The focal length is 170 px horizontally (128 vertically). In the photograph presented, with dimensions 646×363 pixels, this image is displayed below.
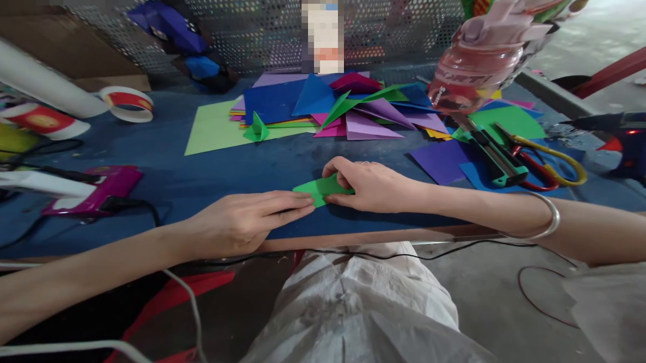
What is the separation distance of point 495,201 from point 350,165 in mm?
148

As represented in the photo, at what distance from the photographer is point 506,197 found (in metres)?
0.133

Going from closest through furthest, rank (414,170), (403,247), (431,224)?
(431,224) < (414,170) < (403,247)

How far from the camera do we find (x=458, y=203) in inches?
5.48

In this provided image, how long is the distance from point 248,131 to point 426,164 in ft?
1.090

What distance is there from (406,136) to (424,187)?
180 mm

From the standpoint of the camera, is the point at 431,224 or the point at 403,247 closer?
the point at 431,224

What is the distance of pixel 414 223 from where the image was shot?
8.03 inches

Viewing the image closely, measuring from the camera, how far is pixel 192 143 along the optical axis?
36.8 centimetres

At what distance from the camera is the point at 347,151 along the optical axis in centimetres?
29.0

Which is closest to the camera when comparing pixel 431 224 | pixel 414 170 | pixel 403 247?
pixel 431 224

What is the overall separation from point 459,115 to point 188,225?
17.09 inches

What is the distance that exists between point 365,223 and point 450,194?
11.1 cm

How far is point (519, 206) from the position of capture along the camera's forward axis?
127 millimetres

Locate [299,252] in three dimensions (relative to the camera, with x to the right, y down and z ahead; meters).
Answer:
(-0.074, 0.311, 0.594)

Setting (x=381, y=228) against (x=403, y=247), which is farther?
(x=403, y=247)

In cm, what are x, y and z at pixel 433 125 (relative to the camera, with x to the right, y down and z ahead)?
(19.7, -13.2, 27.4)

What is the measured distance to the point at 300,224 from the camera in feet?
0.742

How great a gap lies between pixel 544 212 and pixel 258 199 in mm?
274

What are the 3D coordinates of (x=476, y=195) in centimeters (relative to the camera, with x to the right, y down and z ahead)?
(14.0, 1.8, 13.7)

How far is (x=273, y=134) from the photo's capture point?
13.60 inches

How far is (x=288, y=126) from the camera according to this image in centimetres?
34.9

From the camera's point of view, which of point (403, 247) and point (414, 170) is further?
point (403, 247)
